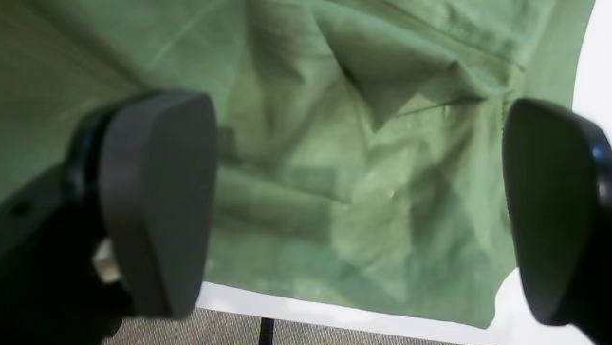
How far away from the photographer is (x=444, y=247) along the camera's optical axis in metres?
0.214

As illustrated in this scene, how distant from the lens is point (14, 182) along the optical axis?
20.9cm

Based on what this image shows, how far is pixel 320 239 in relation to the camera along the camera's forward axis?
218 mm

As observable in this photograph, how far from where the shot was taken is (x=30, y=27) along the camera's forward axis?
0.636 feet

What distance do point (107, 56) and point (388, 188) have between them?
0.382 ft

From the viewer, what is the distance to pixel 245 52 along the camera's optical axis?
0.194m

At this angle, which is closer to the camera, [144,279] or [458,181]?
[144,279]

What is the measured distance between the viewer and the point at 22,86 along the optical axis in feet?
0.658

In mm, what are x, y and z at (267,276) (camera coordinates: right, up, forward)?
(-15, -43, 218)

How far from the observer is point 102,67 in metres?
0.197

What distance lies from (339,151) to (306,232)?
0.038m

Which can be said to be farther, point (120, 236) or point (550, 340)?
point (550, 340)

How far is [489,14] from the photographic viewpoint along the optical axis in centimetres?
19.2

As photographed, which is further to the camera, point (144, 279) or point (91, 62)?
point (91, 62)

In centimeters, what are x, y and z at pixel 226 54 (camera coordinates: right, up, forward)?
(-2.8, 4.3, 19.4)

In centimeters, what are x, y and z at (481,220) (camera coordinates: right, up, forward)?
(7.4, -2.0, 21.2)

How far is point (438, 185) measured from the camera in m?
0.210

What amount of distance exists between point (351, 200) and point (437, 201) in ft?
0.117

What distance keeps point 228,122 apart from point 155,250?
4.76 inches

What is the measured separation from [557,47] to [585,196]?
150mm

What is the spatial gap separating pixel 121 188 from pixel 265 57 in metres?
0.123
